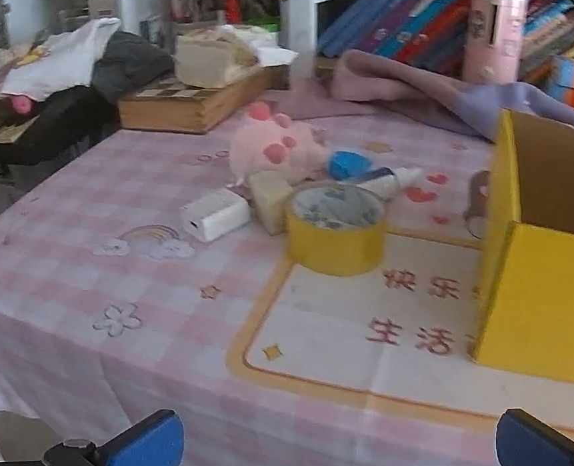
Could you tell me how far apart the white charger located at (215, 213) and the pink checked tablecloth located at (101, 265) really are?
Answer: about 11.6 centimetres
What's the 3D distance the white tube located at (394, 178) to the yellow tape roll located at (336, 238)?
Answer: about 13.8 centimetres
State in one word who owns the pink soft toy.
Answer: Unknown; the photo can't show who owns it.
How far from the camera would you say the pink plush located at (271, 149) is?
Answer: about 48.7 centimetres
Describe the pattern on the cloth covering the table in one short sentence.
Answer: It has a pale pink check with printed flowers, rainbows and Chinese characters.
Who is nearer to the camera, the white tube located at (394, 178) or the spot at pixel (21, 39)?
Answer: the white tube located at (394, 178)
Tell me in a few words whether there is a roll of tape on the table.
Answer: Yes, there is.
